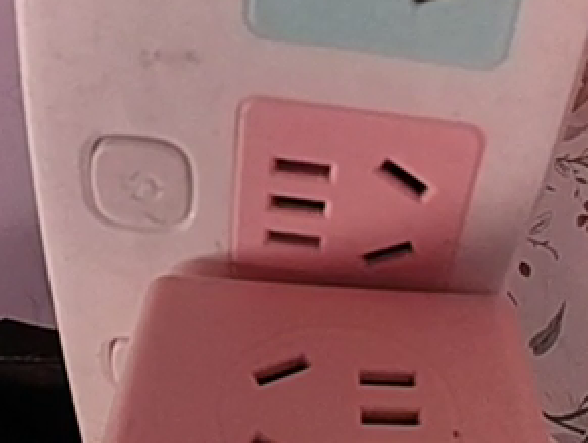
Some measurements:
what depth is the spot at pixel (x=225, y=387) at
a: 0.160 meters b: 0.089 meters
b: 0.089 meters
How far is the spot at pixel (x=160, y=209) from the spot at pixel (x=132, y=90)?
0.020 meters
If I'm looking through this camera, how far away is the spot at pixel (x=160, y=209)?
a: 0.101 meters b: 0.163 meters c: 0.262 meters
a: 0.101 meters
